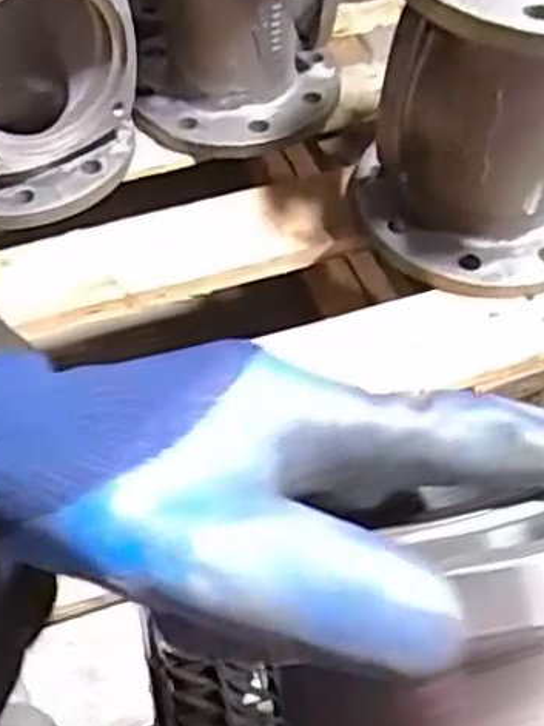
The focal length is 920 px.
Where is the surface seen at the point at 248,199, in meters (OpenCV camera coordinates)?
(-0.019, -0.131, 0.737)

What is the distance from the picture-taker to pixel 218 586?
194mm

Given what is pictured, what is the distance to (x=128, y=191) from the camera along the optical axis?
76.7cm

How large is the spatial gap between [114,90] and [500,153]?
301 mm

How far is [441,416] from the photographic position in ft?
0.78

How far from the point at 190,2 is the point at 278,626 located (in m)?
0.63

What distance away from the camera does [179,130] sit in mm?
783

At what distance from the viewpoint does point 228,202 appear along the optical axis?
734mm

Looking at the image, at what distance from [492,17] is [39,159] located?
37.0 centimetres

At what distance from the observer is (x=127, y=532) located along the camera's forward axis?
0.647 feet

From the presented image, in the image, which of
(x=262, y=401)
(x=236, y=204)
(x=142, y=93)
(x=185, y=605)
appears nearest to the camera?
(x=185, y=605)

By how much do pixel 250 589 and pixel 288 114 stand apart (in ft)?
2.12

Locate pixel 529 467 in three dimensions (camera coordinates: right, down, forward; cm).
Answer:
(6.5, 2.7, 23.6)

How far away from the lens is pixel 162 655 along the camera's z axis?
1.540 feet

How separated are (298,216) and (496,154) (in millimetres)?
167

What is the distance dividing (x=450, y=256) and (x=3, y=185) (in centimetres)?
35.0

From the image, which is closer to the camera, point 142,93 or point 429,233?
point 429,233

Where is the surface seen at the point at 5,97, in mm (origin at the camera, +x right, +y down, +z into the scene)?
(-231, -230, 786)

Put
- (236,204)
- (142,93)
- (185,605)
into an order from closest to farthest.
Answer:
(185,605) → (236,204) → (142,93)

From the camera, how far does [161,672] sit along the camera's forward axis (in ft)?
1.54

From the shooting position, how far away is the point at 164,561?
0.642 ft

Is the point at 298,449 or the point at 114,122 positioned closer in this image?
the point at 298,449

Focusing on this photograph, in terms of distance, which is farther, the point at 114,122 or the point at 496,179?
the point at 114,122
